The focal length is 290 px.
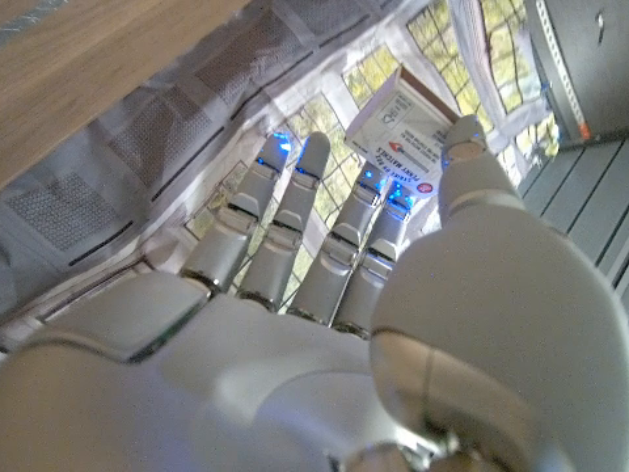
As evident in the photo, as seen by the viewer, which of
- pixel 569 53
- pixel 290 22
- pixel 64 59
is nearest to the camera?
pixel 64 59

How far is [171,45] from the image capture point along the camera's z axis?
0.537 metres

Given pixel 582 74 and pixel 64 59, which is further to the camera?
pixel 582 74

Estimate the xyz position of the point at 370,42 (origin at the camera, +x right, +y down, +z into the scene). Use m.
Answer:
(0.131, -0.415, 0.688)

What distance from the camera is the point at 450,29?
81.7 cm

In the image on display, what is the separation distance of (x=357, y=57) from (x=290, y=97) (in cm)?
19.8

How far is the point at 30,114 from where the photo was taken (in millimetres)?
415

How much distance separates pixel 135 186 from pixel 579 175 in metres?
2.316

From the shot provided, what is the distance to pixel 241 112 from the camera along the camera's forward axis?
0.583m

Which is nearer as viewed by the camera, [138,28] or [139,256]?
[138,28]

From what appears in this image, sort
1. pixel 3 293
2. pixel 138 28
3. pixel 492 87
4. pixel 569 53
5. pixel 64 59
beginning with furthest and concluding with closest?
pixel 569 53, pixel 492 87, pixel 3 293, pixel 138 28, pixel 64 59

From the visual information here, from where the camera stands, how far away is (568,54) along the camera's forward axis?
68.11 inches

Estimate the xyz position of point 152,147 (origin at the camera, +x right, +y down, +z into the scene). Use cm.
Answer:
(-29.9, -15.1, 56.0)

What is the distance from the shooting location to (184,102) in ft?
1.867

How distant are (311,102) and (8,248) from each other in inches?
22.96

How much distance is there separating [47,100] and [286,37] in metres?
0.419

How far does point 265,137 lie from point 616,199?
1906 mm

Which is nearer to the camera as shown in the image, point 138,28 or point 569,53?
point 138,28

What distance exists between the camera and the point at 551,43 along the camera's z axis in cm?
172.0

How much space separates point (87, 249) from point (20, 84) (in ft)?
0.893

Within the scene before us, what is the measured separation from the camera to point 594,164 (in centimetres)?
172.7

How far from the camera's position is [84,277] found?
0.530 m

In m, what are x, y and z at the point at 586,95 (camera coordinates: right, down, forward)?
(1.709, -0.816, 1.783)
